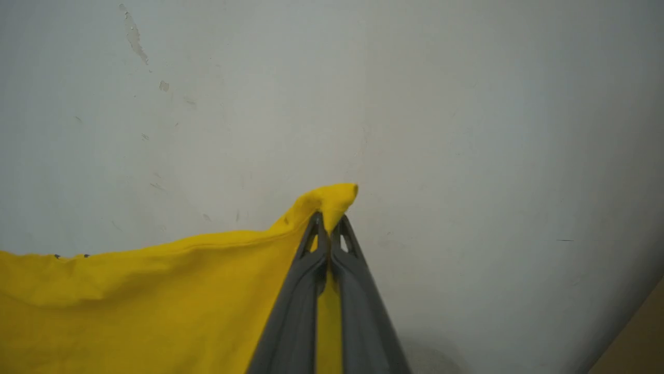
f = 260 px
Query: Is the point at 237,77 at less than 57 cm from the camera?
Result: Yep
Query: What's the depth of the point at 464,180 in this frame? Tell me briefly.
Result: About 46.2 cm from the camera.
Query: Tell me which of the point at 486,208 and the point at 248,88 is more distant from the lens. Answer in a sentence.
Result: The point at 486,208 is the farther one.
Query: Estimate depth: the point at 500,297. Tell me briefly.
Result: Around 58.0 cm.
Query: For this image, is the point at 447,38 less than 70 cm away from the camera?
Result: Yep
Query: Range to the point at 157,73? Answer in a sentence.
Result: Its depth is about 40.3 cm.
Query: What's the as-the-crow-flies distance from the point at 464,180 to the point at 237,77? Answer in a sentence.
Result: It's about 42.9 cm.
